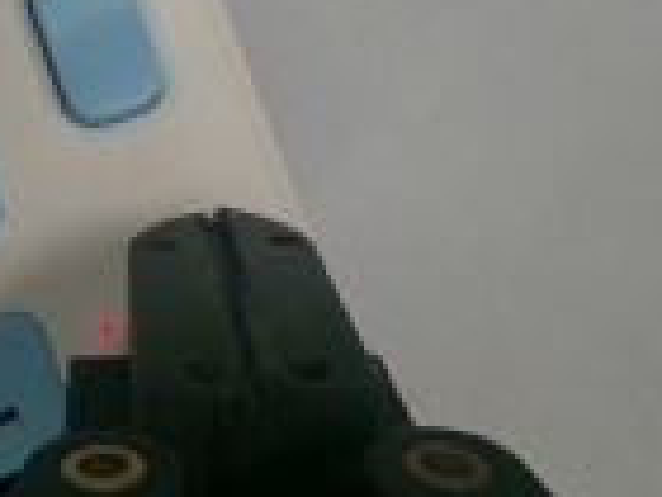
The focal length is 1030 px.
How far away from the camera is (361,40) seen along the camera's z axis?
0.152 m

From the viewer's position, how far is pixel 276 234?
0.319ft

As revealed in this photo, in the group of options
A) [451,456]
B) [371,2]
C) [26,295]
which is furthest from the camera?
[371,2]

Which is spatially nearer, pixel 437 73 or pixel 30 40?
pixel 30 40

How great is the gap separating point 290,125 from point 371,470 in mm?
81

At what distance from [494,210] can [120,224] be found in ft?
0.207

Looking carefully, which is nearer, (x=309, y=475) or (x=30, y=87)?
(x=309, y=475)

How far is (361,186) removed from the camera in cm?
14.9

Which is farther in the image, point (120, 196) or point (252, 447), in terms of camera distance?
point (120, 196)

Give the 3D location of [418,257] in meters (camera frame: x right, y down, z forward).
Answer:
(0.011, 0.001, 0.150)

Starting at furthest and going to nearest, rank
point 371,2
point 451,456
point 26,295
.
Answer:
1. point 371,2
2. point 26,295
3. point 451,456

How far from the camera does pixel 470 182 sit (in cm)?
15.4

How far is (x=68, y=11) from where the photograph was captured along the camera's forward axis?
0.111 m

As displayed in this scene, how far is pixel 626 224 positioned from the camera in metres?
0.160

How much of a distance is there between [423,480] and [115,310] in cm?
4.6

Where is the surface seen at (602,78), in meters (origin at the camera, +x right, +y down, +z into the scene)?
(0.039, -0.025, 0.162)

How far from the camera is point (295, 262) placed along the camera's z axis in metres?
0.091

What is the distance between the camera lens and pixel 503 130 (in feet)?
0.513

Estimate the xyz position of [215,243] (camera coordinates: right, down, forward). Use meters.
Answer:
(-0.011, 0.000, 0.096)

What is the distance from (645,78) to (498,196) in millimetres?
30

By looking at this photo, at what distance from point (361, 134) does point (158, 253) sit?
0.062 metres

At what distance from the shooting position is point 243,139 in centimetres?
11.6
